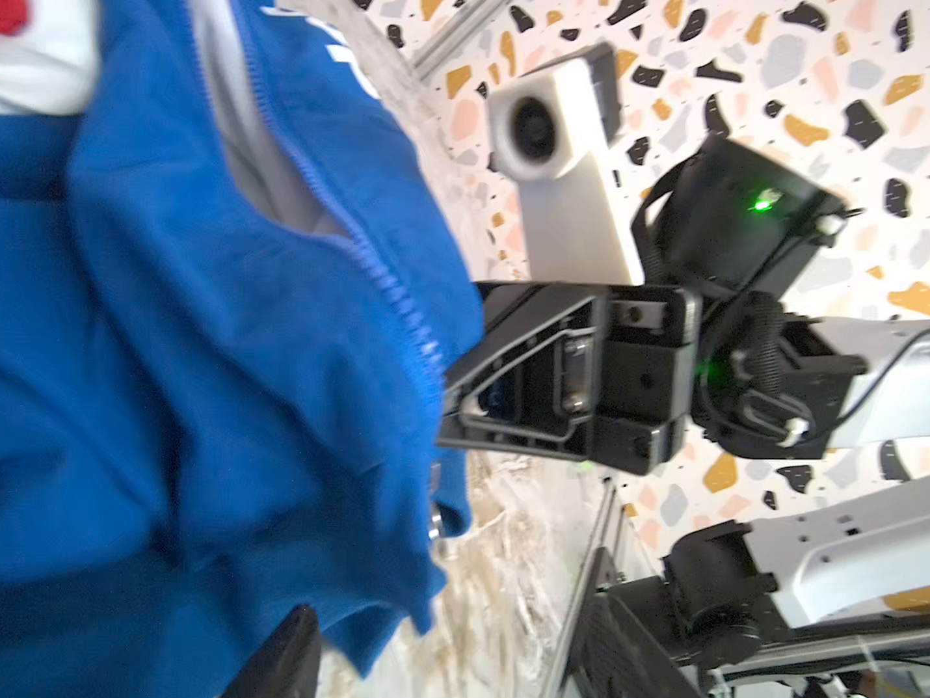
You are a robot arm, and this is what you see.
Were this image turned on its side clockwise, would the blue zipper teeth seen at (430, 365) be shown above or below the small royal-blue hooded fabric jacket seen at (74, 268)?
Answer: below
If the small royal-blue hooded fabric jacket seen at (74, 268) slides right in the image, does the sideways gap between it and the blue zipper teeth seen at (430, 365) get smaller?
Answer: yes
